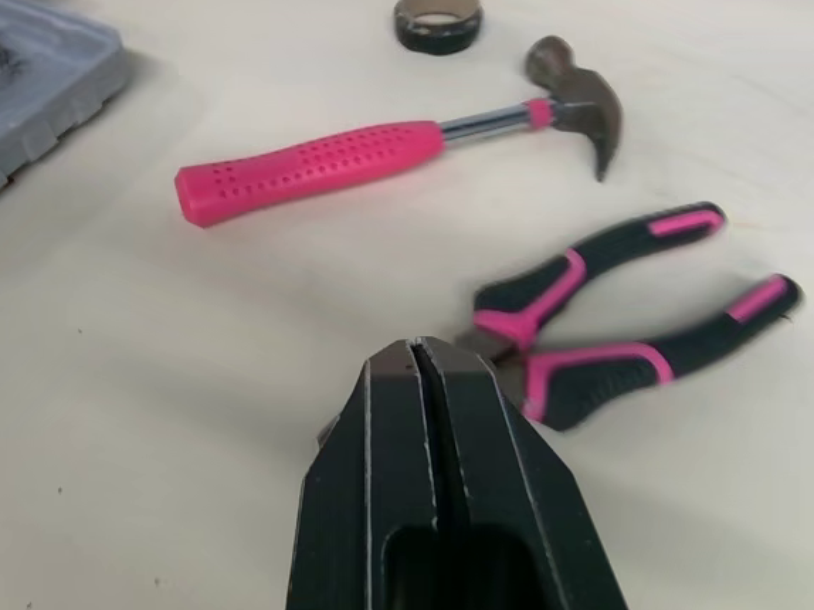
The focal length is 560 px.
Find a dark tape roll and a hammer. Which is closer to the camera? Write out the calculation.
Dark tape roll: at (421, 34), depth ≈ 25.0 cm
Hammer: at (220, 190), depth ≈ 19.2 cm
Compare the depths: 19.2 < 25.0
Closer: hammer
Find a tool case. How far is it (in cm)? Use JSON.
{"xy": [9, 73], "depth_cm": 23.5}
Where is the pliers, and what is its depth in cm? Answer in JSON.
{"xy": [556, 387], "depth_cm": 14.6}
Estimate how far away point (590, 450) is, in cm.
14.7
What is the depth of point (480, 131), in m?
0.21
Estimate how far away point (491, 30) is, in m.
0.27
